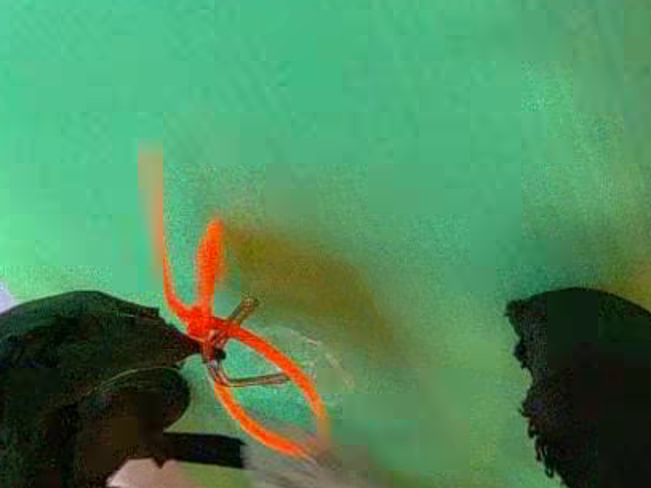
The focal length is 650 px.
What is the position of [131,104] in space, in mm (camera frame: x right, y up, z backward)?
(-33, 24, -108)

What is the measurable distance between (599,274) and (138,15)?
78mm

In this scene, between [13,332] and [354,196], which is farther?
[354,196]

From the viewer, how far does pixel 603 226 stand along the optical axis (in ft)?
0.304

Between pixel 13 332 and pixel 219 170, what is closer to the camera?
pixel 13 332

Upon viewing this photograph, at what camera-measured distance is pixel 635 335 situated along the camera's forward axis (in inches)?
3.30

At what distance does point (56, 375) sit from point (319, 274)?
56 mm

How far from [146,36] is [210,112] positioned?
0.050 ft

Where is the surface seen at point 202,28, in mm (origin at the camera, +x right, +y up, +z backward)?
(-18, 31, -92)

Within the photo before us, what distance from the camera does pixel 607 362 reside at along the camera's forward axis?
84mm

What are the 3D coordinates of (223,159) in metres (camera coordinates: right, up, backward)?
(-0.017, 0.014, -0.109)

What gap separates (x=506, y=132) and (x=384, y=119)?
0.053ft

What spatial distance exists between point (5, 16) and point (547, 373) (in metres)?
0.102

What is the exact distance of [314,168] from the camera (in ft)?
0.335

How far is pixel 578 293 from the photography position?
91 millimetres

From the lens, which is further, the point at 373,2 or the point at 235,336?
the point at 235,336

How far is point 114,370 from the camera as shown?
0.083 meters

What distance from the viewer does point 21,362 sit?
7.0 cm

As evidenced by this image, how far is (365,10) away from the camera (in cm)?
8.1

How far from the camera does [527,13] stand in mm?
75
